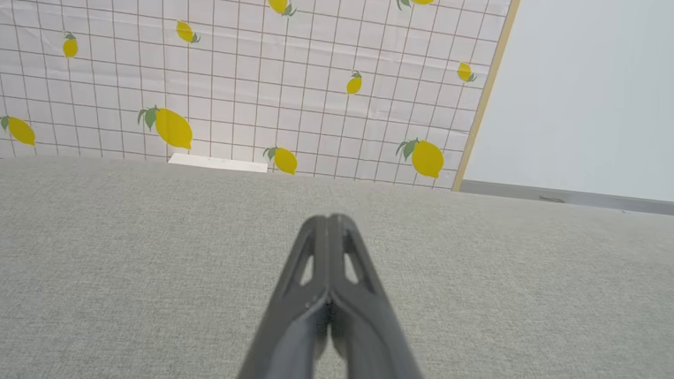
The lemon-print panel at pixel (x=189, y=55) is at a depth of 35.3 in.
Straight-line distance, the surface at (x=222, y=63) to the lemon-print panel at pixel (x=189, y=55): 2.7 in.
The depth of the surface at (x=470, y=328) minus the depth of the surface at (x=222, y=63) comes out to -23.4 in.
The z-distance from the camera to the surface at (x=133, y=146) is 38.6 in.
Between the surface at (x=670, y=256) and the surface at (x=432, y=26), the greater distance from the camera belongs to the surface at (x=432, y=26).
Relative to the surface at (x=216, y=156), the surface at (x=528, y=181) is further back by 12.0 in.
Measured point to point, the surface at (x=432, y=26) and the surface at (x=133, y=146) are 27.8 in apart.
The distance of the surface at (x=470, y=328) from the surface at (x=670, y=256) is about 11.6 in.
